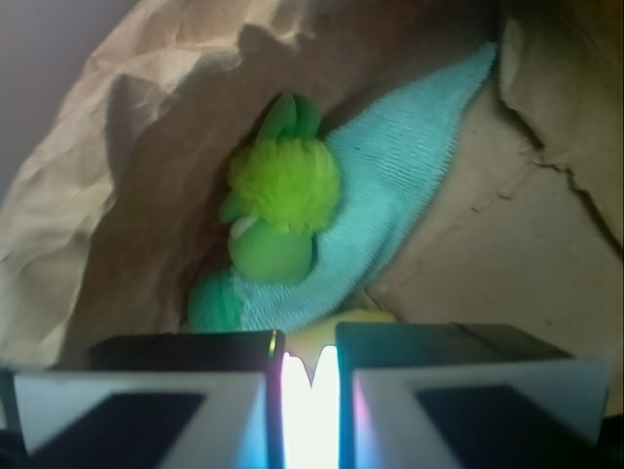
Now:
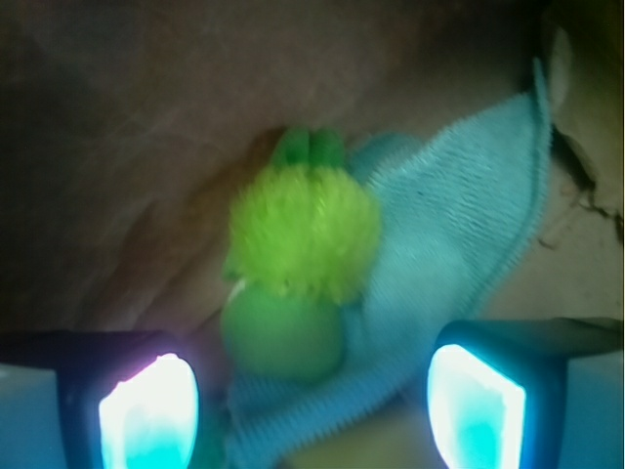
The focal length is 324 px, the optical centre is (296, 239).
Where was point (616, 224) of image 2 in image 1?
[568, 177]
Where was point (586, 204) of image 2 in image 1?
[538, 162]
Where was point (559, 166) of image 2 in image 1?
[516, 130]
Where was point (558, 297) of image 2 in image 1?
[514, 238]
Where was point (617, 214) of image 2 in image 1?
[568, 169]
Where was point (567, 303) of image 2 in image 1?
[522, 243]
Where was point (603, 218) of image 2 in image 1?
[556, 172]
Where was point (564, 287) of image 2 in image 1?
[520, 230]
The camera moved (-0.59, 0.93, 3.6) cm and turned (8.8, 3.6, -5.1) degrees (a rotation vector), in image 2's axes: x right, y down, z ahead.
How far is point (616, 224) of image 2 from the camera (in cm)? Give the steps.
Match in image 1: (568, 177)
Lens distortion: too large to triangulate
Depth by eye ≈ 10.8 cm
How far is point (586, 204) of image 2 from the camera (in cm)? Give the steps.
Match in image 1: (538, 162)
Lens distortion: too large to triangulate
Depth by eye ≈ 11.1 cm
